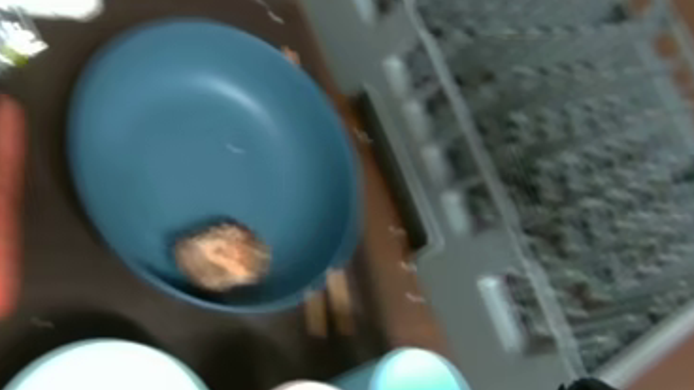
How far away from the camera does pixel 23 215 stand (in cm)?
34.2

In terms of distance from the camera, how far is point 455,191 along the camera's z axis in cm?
48.9

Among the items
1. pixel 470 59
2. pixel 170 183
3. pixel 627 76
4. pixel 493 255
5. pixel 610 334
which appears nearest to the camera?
pixel 170 183

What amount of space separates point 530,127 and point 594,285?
17.1 cm

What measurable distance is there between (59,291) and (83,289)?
1.4 centimetres

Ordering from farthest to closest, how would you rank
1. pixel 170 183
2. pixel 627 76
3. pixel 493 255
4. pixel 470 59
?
pixel 627 76 > pixel 470 59 > pixel 493 255 > pixel 170 183

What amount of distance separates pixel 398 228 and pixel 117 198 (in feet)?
0.801

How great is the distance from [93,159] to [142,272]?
8.1cm

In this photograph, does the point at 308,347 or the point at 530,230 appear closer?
the point at 308,347

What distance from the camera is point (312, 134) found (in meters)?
0.462

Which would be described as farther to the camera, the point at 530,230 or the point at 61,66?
the point at 530,230

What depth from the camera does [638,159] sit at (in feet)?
2.506

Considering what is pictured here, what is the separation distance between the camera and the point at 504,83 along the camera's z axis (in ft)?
2.201

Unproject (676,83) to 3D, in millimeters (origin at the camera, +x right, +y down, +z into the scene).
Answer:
(405, -139, 814)

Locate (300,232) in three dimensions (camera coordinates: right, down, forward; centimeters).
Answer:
(-3.5, 2.7, 44.2)

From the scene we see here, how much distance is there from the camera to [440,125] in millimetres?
490

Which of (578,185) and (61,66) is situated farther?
(578,185)

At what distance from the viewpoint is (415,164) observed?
0.503m

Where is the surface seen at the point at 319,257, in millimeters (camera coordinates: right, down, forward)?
(-20, 43, 420)

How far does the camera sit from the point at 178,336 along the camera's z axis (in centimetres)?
37.4

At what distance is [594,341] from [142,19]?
48.0 cm

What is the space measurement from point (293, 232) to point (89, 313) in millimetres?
154

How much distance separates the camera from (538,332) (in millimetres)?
466
